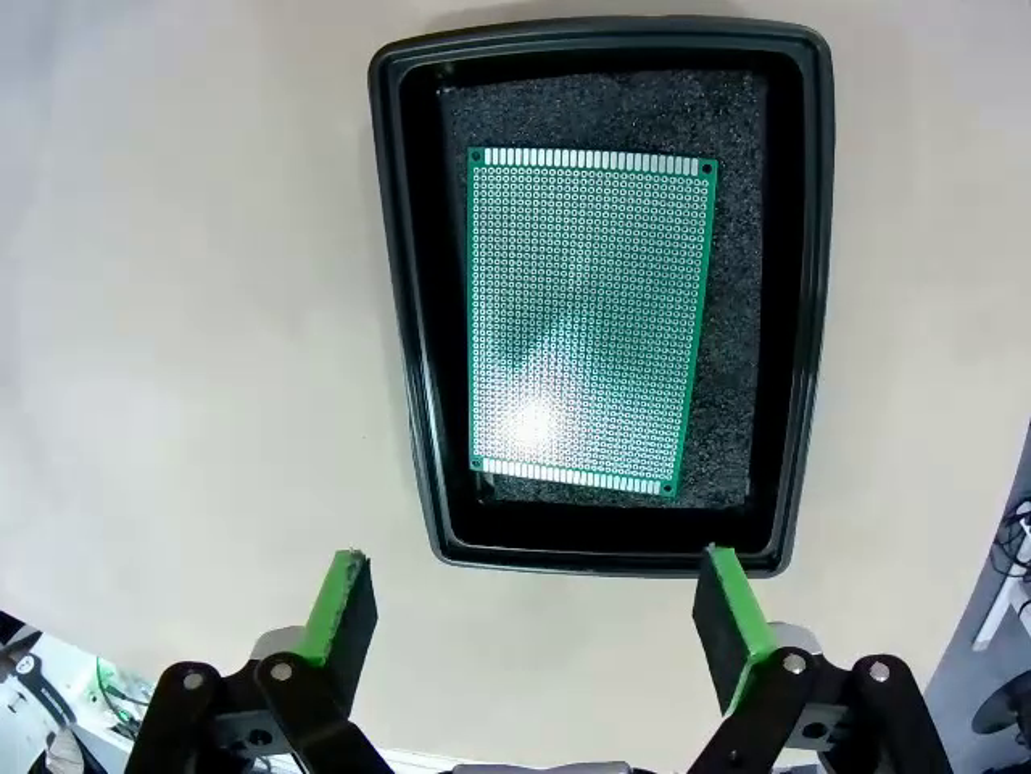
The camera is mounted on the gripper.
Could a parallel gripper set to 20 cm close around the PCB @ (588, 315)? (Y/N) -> Y
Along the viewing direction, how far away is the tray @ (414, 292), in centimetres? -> The depth is 18.9 cm.
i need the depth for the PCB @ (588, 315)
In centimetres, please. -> Roughly 19.5 cm from the viewpoint.
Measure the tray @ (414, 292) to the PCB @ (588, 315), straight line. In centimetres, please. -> About 5.9 cm.
